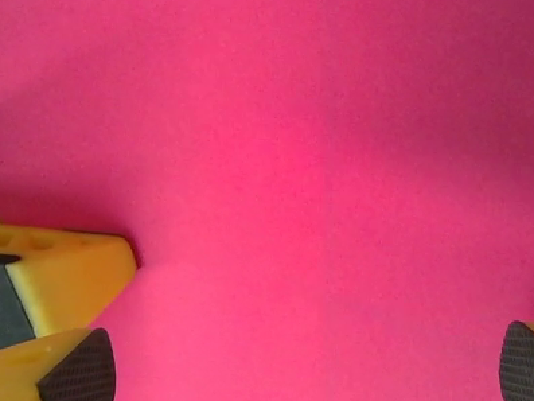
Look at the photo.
For this frame, decide whether the end effector is aligned with the pink sheet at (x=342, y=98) to within 10 mm. Return a boolean.
False
gripper pushed 90 mm where it points... still short of the pink sheet? Return a boolean.
False
